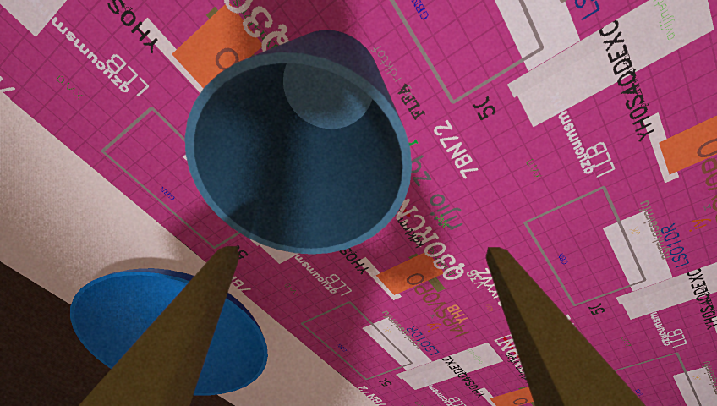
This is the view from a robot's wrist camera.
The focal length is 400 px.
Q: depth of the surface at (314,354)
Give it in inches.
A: Roughly 13.8 inches
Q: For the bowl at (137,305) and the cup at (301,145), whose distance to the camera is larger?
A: The bowl
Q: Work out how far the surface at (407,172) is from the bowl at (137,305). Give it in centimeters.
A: Roughly 28.4 centimeters
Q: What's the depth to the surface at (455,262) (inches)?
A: Roughly 11.0 inches
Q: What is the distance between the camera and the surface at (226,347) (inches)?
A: Roughly 13.3 inches
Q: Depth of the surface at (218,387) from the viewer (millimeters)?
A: Roughly 338 millimeters
